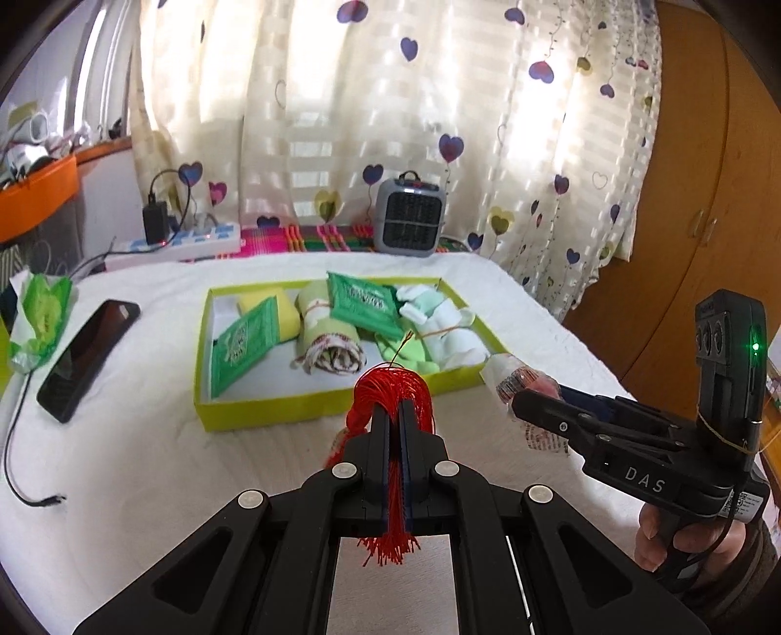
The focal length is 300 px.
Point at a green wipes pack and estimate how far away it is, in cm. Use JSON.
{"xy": [359, 303], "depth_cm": 27.1}
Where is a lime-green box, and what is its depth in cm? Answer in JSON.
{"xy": [286, 400], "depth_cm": 18.9}
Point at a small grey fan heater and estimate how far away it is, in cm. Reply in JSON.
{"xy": [410, 206], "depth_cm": 46.4}
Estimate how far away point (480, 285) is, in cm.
46.1
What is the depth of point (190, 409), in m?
0.20
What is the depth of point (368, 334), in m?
0.31
